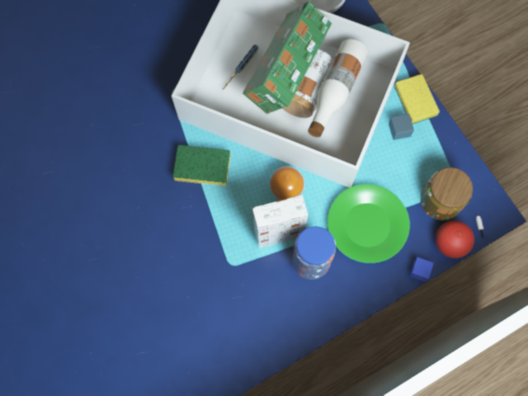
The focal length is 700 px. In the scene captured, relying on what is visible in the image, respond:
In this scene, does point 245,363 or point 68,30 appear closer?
point 245,363

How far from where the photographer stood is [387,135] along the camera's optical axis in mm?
1500

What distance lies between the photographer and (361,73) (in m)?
1.540

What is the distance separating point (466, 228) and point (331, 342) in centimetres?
79.0

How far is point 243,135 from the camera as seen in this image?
144.0cm

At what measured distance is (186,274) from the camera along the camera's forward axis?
4.655 ft

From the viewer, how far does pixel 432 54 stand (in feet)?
7.592

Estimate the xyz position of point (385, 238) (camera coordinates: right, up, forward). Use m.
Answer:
(0.250, -0.082, 1.431)

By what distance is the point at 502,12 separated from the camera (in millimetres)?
2356

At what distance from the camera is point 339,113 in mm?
1513

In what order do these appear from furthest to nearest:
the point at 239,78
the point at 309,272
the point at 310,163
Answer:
the point at 239,78
the point at 310,163
the point at 309,272

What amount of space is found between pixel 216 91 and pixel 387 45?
1.247 feet

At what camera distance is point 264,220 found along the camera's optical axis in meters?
1.269

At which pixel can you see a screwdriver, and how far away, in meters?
(243, 62), 1.536 meters

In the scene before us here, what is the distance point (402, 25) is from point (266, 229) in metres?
1.314

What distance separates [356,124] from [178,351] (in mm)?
605

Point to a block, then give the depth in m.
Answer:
(401,126), 1.463 m

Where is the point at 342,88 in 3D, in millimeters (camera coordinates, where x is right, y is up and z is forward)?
(159, 221, 1406)
